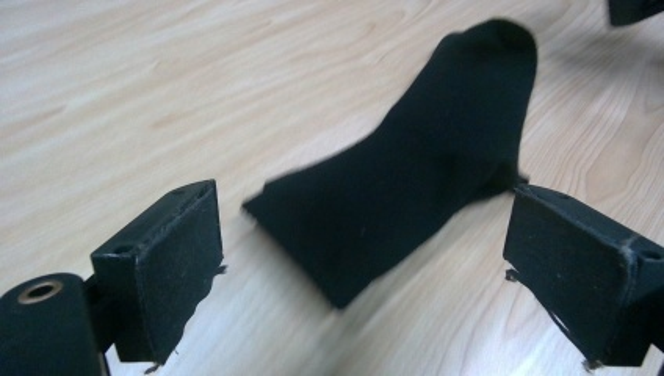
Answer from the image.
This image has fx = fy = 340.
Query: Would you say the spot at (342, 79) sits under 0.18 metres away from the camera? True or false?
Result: false
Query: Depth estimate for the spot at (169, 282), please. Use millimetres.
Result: 72 millimetres
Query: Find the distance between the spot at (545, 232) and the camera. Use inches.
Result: 3.1 inches
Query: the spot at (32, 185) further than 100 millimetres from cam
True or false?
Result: true
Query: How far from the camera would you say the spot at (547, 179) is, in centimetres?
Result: 21.3 centimetres
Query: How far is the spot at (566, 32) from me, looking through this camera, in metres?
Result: 0.334 metres
